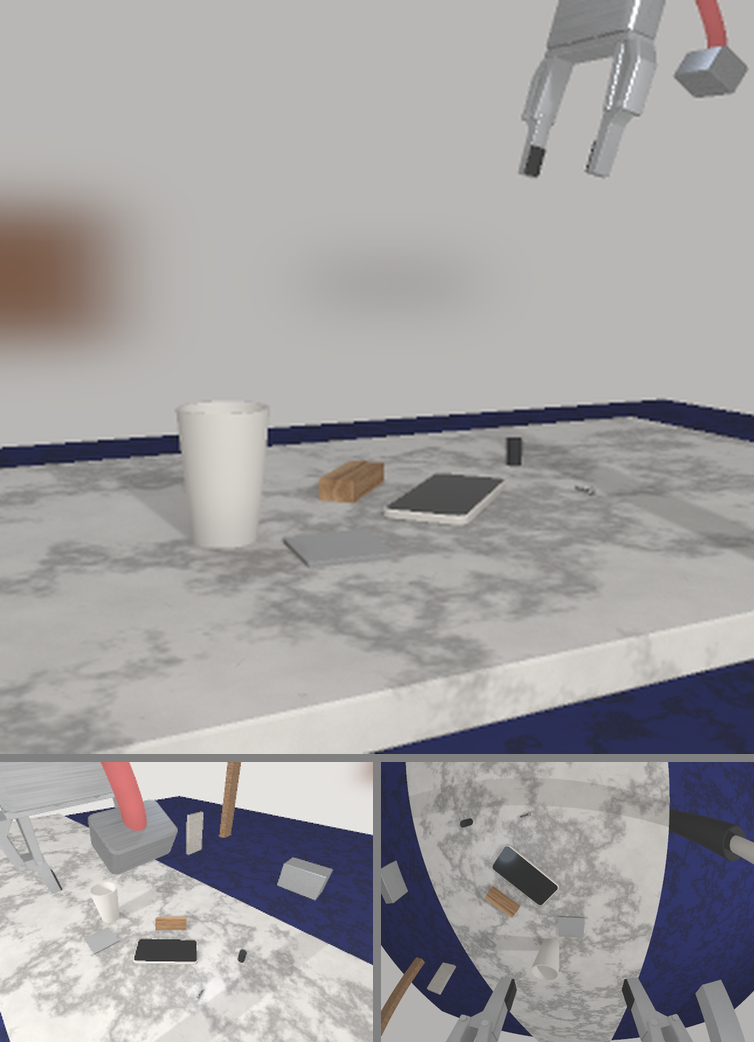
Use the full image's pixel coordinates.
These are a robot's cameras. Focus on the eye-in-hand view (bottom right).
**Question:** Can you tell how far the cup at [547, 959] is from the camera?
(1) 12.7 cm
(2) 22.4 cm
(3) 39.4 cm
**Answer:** (3)

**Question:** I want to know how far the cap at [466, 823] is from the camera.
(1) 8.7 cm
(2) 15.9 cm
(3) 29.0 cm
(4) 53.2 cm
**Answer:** (3)

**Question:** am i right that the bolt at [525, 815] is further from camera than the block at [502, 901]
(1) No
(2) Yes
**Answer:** (1)

